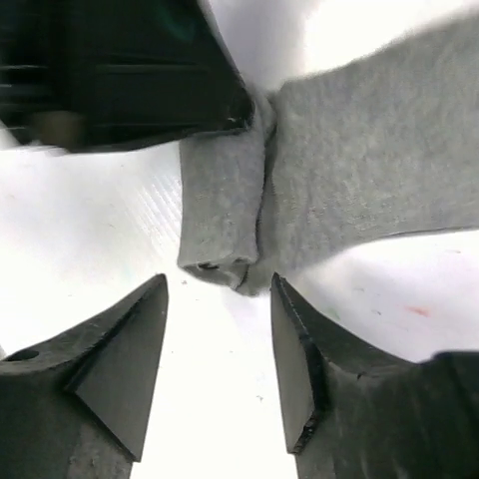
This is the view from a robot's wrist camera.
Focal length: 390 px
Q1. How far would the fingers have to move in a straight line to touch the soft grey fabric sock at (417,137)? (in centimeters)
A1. It's 10.4 centimeters.

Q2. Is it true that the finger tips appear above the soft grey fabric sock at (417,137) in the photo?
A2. No.

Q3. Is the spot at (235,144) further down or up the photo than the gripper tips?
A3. The spot at (235,144) is further up in the photo.

